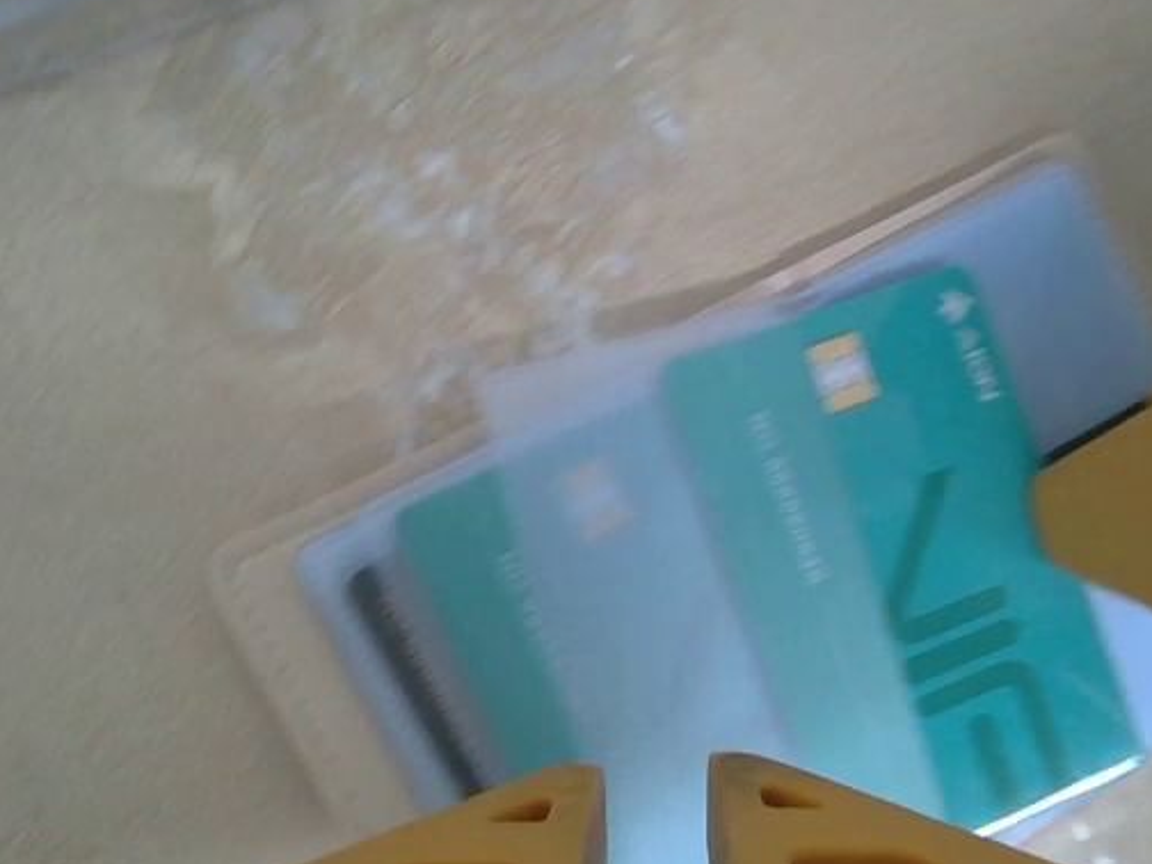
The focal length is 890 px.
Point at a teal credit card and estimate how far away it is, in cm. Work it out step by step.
Location: (858, 446)
Opposite edges: (810, 314), (991, 824)
Apparent size = √((991 - 810)² + (824 - 314)²) = 541 px
Real size ≈ 8.6 cm
Distance from the camera = focal length × real size / apparent size = 890 × 8.6 / 541 = 14.1 cm
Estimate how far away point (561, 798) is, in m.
0.081
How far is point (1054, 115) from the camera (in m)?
0.162
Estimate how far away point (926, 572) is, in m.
0.140
